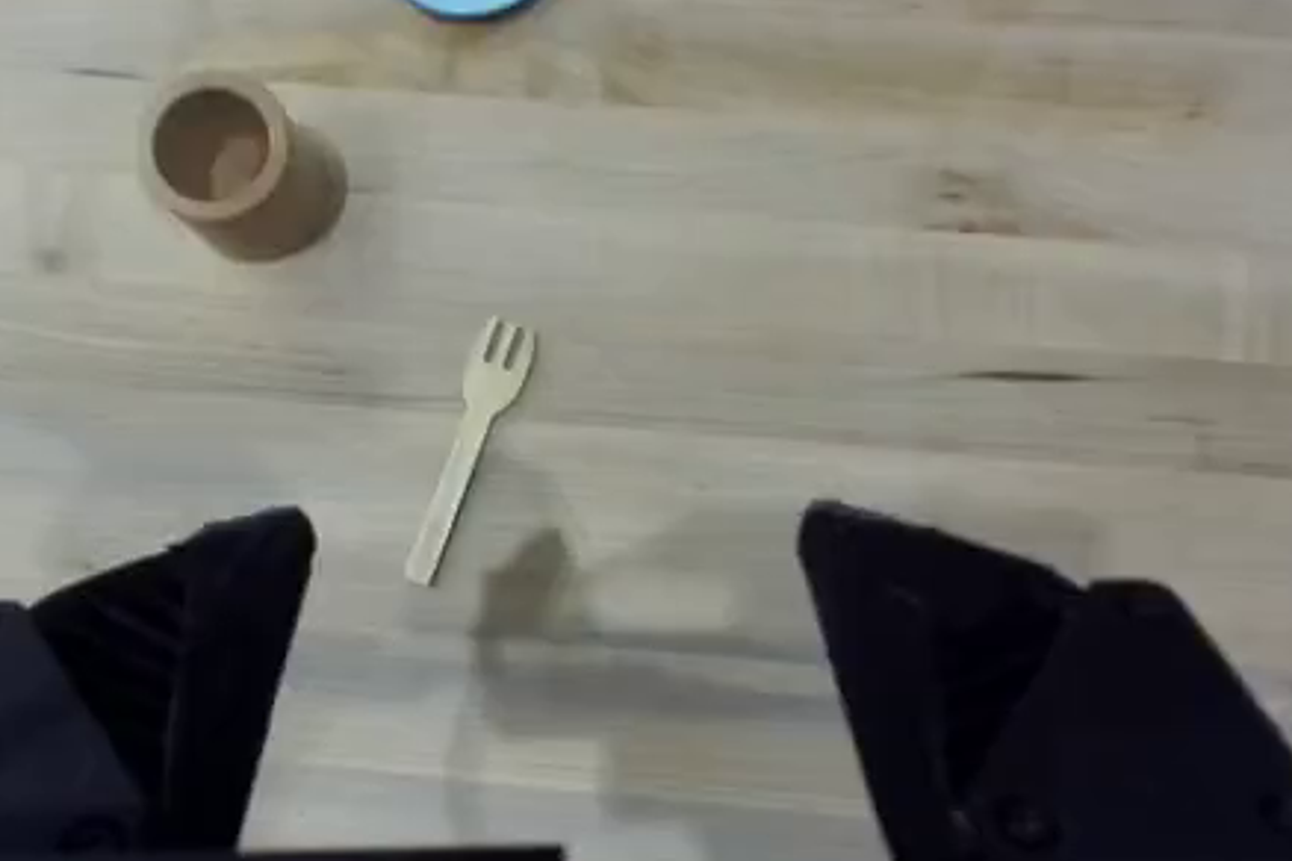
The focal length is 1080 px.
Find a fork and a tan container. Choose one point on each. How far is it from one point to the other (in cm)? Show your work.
Fork: pixel (505, 346), depth ≈ 44.0 cm
Tan container: pixel (243, 169), depth ≈ 43.4 cm
Gap across the image ≈ 12.7 cm
Depth gap = 44.0 - 43.4 = 0.6 cm
Distance = √(gap across the image² + depth gap²) = √(12.7² + 0.6²) = 12.7 cm
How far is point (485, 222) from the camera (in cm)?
44.9
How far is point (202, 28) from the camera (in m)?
0.46
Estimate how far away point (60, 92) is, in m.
0.46
